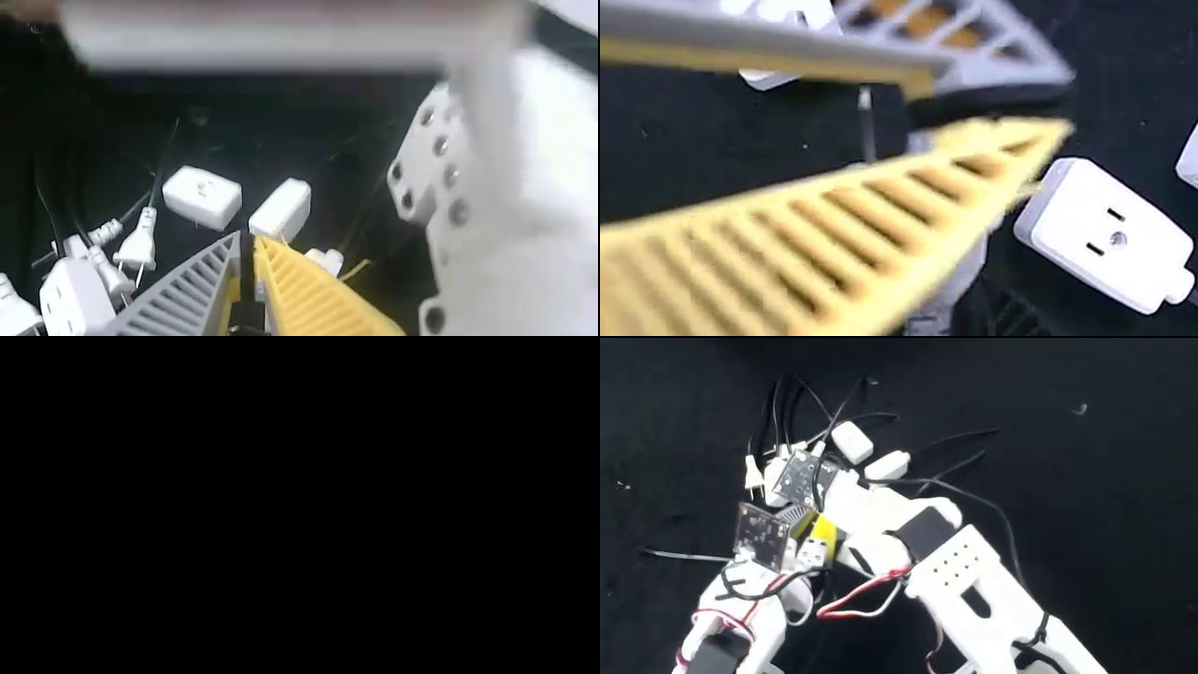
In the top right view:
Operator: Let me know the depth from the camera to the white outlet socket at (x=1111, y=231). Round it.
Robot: around 20 centimeters
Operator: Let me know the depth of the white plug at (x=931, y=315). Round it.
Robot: around 12 centimeters
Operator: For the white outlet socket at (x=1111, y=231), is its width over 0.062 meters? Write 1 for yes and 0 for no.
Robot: 0
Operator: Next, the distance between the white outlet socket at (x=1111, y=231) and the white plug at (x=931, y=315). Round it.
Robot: around 9 centimeters
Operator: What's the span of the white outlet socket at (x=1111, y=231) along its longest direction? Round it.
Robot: around 6 centimeters
